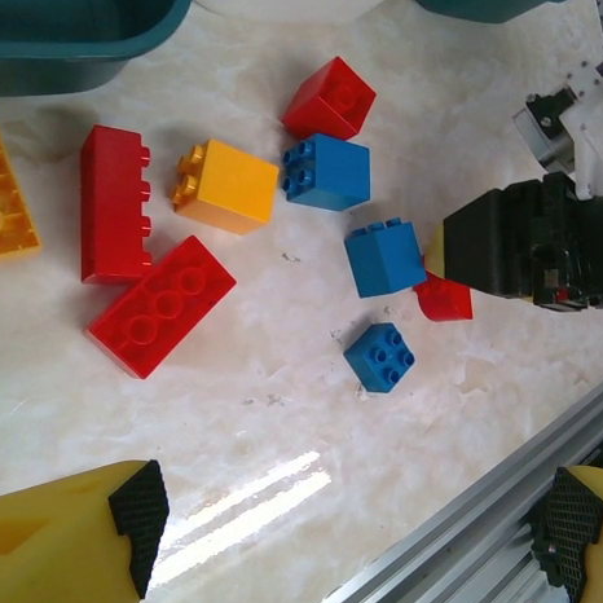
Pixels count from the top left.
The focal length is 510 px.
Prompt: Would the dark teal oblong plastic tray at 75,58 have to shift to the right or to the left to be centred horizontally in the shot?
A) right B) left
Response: A

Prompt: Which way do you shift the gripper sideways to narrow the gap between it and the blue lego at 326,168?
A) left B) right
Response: A

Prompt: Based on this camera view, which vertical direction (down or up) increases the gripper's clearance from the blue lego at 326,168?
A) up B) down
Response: B

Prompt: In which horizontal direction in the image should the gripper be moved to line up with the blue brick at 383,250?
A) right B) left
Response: A

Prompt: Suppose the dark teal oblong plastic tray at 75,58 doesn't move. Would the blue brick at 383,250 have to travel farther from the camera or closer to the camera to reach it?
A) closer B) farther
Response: A

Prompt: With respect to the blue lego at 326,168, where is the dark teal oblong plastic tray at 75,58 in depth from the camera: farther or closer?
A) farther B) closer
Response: B

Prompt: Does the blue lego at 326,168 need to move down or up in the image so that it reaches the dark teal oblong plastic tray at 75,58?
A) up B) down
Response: A

